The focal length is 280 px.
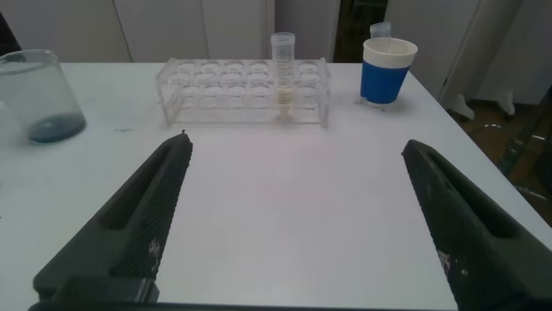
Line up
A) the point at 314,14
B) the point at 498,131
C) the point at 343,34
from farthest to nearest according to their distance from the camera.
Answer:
the point at 343,34 → the point at 498,131 → the point at 314,14

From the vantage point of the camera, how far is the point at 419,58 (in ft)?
4.889

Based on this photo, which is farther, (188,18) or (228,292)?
(188,18)

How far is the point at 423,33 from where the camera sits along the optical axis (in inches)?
55.51

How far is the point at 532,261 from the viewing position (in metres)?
0.068

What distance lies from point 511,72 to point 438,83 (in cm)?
56.6

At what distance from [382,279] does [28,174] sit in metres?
0.416

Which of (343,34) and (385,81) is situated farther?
(343,34)

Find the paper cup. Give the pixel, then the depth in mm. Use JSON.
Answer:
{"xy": [385, 71], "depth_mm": 412}

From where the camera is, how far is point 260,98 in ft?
1.296

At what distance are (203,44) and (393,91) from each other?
1.133m

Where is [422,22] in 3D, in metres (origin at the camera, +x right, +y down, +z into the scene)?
(0.738, -0.680, 1.381)

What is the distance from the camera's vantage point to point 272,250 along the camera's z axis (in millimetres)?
260

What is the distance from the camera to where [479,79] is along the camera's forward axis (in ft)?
5.633

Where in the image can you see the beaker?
[39,95]

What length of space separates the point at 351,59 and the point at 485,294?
2.589 metres

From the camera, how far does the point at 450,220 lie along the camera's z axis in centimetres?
8.9

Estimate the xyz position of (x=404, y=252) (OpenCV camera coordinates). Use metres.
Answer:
(0.120, 0.086, 0.256)

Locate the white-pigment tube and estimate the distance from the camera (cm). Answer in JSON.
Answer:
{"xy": [283, 73], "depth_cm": 37.7}

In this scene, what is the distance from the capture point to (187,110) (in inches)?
16.39
